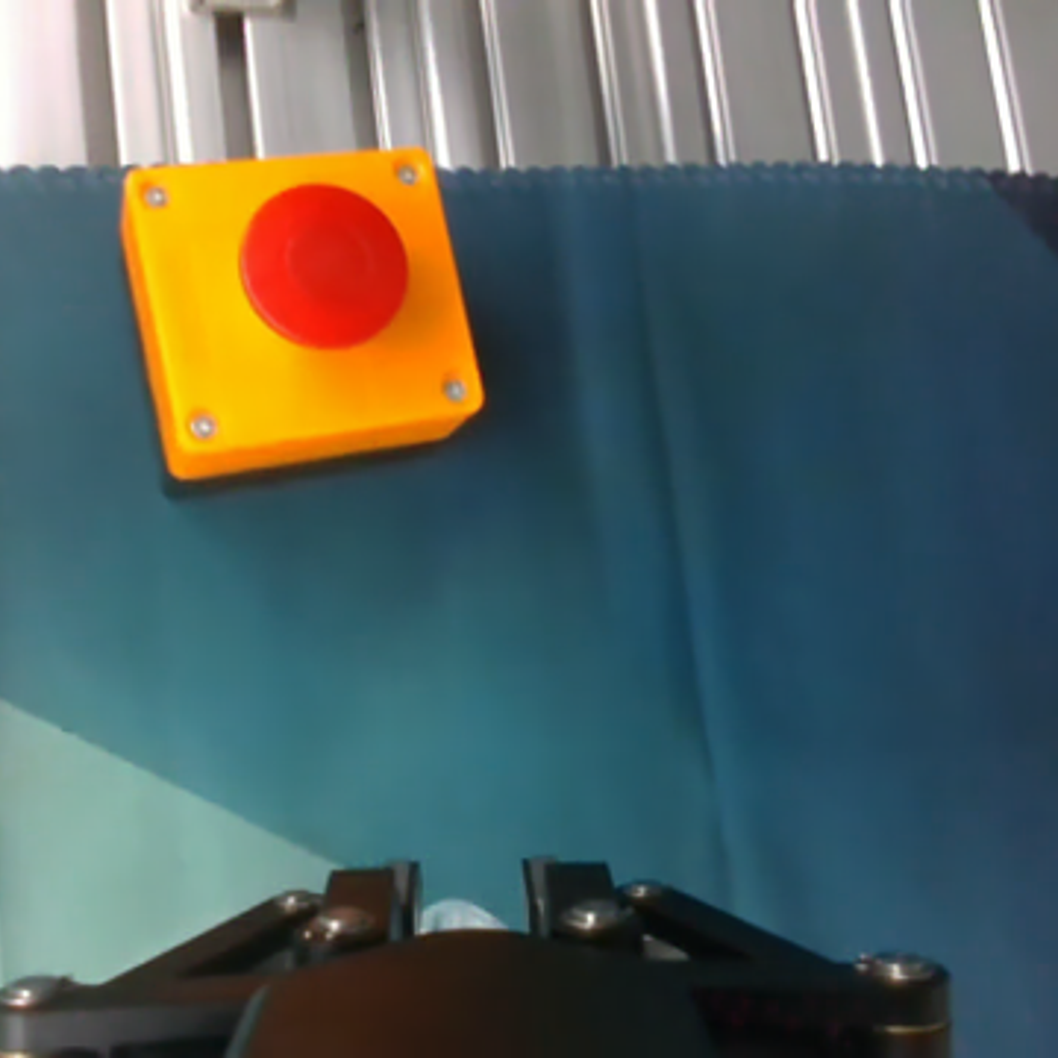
Q1. What's the camera's distance to the red button (millimeters)?
A1. 308

Q2. What does the red button measure across (millimeters)?
A2. 38

Q3. What is the distance between the orange box @ [312, 365] and the red button @ [324, 251], measured point to point (millimeters)?
A3. 30

